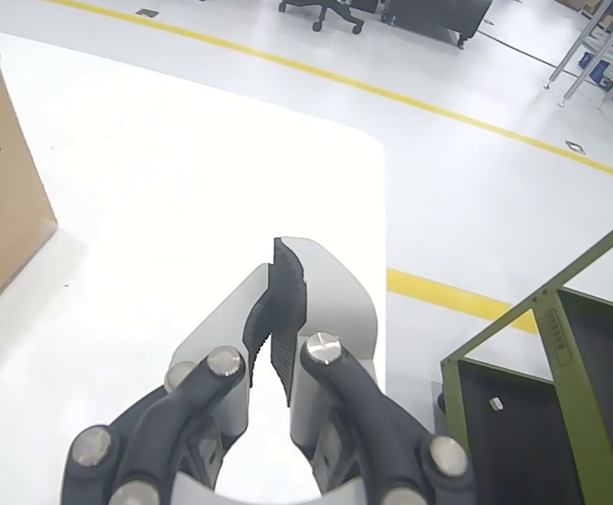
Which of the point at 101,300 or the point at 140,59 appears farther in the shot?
the point at 140,59

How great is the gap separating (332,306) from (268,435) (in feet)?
0.670

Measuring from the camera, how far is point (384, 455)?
2.54 inches

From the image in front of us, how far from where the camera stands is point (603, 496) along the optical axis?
480 millimetres

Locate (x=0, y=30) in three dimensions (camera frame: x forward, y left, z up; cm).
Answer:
(169.0, 158.2, 115.9)

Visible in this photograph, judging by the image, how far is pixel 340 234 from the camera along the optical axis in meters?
0.419

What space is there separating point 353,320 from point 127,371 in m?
0.234

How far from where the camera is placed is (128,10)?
215.3 cm

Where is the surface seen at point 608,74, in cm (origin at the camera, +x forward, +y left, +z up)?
(333.7, -275.9, 163.2)

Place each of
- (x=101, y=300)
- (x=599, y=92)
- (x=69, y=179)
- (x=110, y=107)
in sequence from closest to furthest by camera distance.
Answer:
(x=101, y=300)
(x=69, y=179)
(x=110, y=107)
(x=599, y=92)

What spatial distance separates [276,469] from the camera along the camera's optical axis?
0.811ft

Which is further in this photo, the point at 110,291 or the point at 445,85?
the point at 445,85

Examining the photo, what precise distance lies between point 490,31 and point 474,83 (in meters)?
1.517

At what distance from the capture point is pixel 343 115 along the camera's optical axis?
1.958m

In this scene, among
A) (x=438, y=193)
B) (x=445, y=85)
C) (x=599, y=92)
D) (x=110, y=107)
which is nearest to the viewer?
(x=110, y=107)

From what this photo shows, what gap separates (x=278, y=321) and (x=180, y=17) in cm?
274.3

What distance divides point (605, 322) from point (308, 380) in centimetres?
86.7

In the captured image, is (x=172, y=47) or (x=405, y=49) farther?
(x=405, y=49)

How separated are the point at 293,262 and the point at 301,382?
0.038m

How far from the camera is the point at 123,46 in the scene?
1.871 m

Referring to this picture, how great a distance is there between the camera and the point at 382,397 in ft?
0.257

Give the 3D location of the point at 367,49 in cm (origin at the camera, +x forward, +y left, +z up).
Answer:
(262.1, -41.9, 144.2)

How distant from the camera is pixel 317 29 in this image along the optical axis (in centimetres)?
259.6
